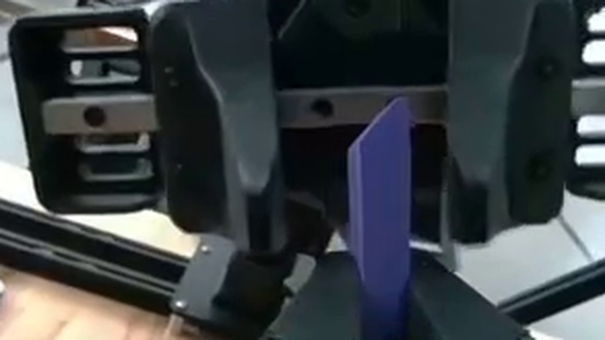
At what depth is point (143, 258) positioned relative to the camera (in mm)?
618

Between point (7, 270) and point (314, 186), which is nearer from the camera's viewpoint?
point (314, 186)

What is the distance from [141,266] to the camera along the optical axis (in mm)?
611

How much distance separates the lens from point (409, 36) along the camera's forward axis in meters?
0.187

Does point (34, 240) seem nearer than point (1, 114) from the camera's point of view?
Yes

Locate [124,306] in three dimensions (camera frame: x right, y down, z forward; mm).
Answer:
(-151, 116, 571)

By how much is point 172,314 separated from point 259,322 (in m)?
0.075

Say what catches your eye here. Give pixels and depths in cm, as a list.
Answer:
- thin blue-purple eraser [380, 240]: 9.2 cm

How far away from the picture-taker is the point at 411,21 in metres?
0.188

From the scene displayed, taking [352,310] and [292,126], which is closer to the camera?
[352,310]

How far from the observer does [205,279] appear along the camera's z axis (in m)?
0.598

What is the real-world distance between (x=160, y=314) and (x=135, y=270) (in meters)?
0.048

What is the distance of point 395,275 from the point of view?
9.2cm

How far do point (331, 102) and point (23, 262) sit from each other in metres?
0.469

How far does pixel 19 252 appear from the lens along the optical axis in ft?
1.870

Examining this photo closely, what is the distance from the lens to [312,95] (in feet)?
0.597

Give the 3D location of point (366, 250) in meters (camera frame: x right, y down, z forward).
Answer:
(0.009, 0.011, 0.091)

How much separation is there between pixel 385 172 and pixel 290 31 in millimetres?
99
